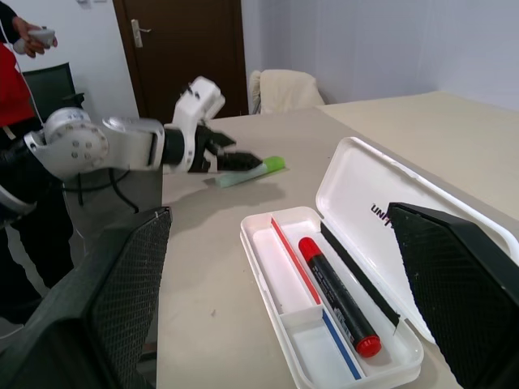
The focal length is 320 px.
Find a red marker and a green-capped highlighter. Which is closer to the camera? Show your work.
Red marker: at (365, 339), depth ≈ 21.4 cm
Green-capped highlighter: at (272, 164), depth ≈ 49.5 cm
Compare the depths: 21.4 < 49.5
Closer to the camera: red marker
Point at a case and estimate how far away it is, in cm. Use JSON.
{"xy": [365, 180], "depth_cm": 30.4}
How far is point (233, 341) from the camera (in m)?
0.24
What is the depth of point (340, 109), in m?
0.82
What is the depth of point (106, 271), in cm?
6.1
